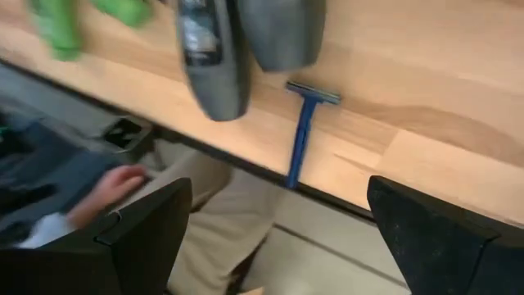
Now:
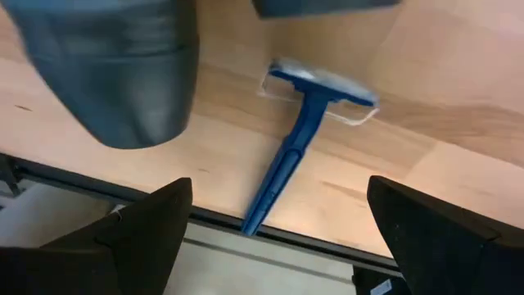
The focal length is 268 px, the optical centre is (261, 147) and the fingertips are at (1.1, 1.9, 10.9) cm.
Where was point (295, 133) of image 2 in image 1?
[301, 117]
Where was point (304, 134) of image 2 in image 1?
[304, 118]
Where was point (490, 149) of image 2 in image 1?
[434, 135]
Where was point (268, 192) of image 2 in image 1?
[295, 158]
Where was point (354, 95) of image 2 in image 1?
[328, 100]
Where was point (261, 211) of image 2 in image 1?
[294, 171]
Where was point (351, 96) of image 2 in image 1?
[327, 100]
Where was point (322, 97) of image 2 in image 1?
[313, 99]
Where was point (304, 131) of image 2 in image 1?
[305, 117]
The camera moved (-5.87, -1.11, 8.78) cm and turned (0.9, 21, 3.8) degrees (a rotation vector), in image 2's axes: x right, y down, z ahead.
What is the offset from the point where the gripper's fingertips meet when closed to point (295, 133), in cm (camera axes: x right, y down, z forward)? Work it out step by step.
In image 1: (301, 117)
Lens distortion: small
With the camera's turn undone = (301, 117) rotated by (-0.9, -21, -3.8) degrees = (200, 122)
Parallax in x = 200 - 295 = -95 px
Pixels from centre = 200 - 261 = -61 px
Depth = (focal length * move right - pixels from centre * move ahead) / parallax = (268 * (-5.87) - (-61) * 8.78) / (-95) = (-1573.16 - (-535.58)) / (-95) = -1037.58 / (-95) = 10.9 cm
Right of the camera = (x - centre x) * depth / focal length = (295 - 261) * 10.9 / 268 = 1.4 cm
Down from the camera = (y - centre y) * depth / focal length = (133 - 147) * 10.9 / 268 = -0.6 cm
From the fingertips = (right, down, depth) - fingertips = (1.4, -0.6, 10.9) - (1.1, 1.9, 10.9) = (0.3, -2.5, 0.0) cm
Would closing now pinch that exact spot? no
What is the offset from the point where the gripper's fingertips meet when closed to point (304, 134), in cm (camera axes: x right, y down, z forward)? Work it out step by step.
In image 1: (304, 118)
Lens distortion: small
With the camera's turn undone = (304, 118) rotated by (-0.9, -21, -3.8) degrees = (203, 123)
Parallax in x = 203 - 304 = -101 px
Pixels from centre = 203 - 261 = -58 px
Depth = (focal length * move right - pixels from centre * move ahead) / parallax = (268 * (-5.87) - (-58) * 8.78) / (-101) = (-1573.16 - (-509.24)) / (-101) = -1063.92 / (-101) = 10.5 cm
Right of the camera = (x - centre x) * depth / focal length = (304 - 261) * 10.5 / 268 = 1.7 cm
Down from the camera = (y - centre y) * depth / focal length = (134 - 147) * 10.5 / 268 = -0.5 cm
From the fingertips = (right, down, depth) - fingertips = (1.7, -0.5, 10.5) - (1.1, 1.9, 10.9) = (0.6, -2.4, -0.4) cm
Would closing now pinch that exact spot? no
